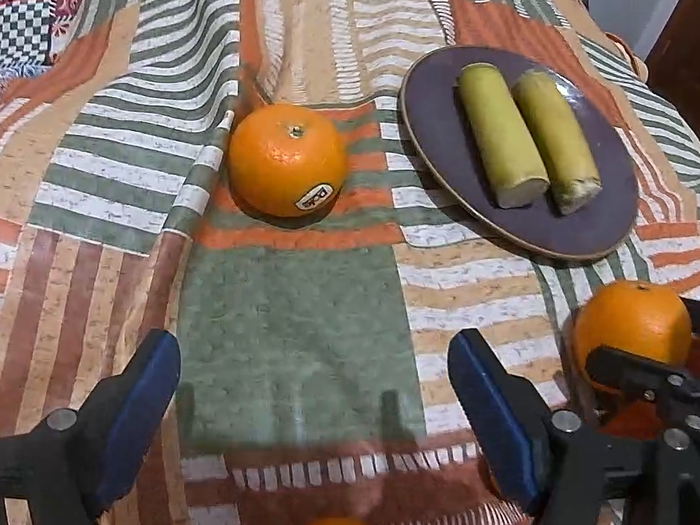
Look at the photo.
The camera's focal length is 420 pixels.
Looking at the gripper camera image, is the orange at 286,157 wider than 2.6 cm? Yes.
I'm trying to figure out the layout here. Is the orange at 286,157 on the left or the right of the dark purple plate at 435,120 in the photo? left
